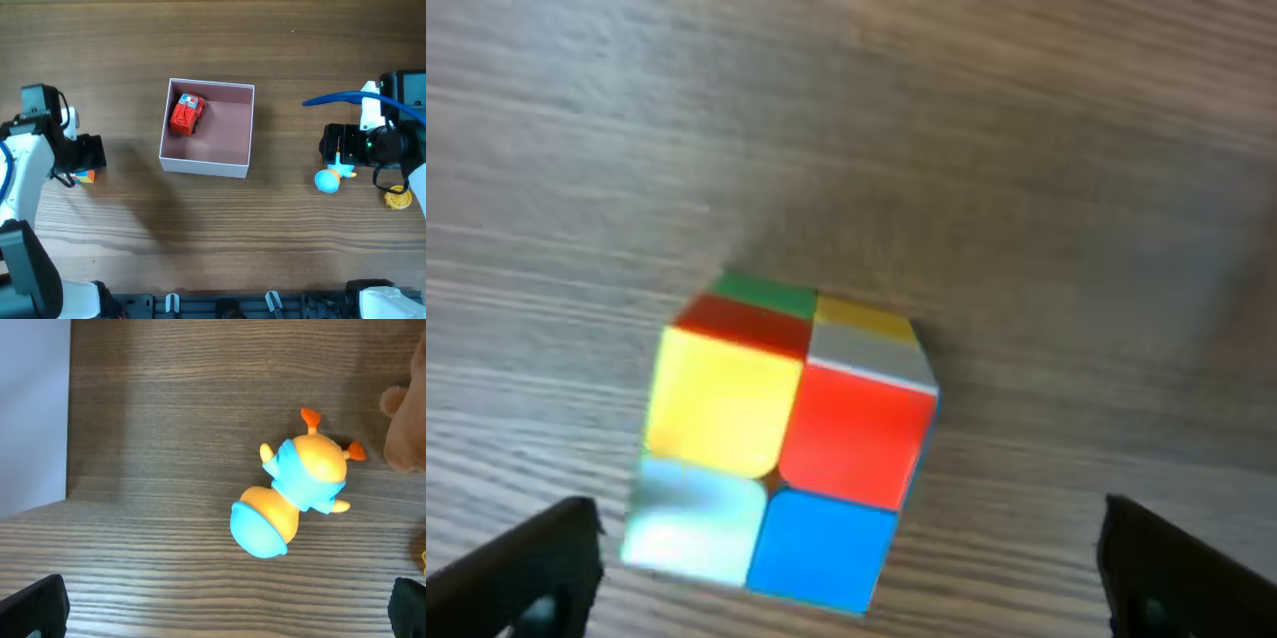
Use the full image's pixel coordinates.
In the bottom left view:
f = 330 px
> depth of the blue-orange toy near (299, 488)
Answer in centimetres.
23.0 cm
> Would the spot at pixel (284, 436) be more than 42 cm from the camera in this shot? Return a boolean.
false
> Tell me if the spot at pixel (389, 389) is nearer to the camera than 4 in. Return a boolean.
false
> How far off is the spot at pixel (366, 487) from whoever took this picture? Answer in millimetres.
260 mm
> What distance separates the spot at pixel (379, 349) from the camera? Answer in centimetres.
24.7 cm
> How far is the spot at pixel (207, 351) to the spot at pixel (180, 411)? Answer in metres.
0.055 m
